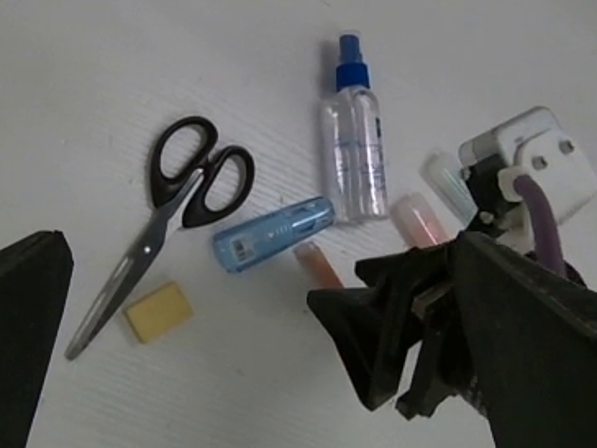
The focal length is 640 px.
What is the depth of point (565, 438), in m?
0.093
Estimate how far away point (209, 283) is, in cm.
38.4
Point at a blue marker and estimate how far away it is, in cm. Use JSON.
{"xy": [250, 243], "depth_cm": 38.6}
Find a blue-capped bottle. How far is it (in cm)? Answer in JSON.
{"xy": [355, 166], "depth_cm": 41.9}
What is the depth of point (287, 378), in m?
0.396
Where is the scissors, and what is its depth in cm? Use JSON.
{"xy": [169, 191], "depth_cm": 37.8}
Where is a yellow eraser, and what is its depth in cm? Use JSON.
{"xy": [161, 309], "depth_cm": 35.9}
